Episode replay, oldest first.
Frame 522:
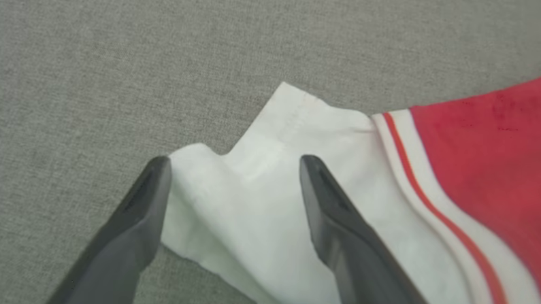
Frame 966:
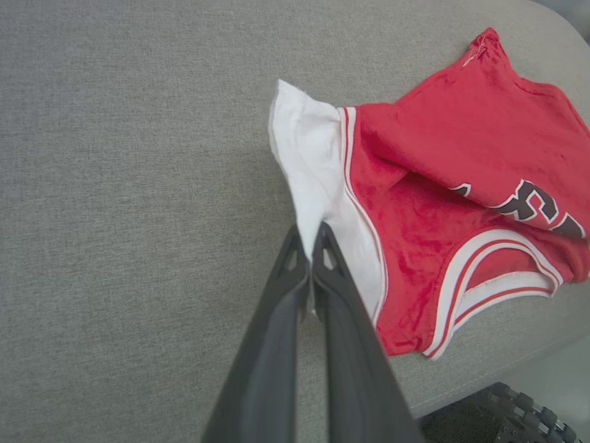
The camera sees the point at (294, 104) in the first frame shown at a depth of 15.8 centimetres.
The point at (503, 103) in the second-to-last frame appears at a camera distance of 17.4 centimetres.
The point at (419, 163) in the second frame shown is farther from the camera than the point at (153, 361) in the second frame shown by 3.7 centimetres.
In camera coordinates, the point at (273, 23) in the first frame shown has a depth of 18.7 centimetres.
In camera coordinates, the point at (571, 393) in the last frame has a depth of 59.3 centimetres.
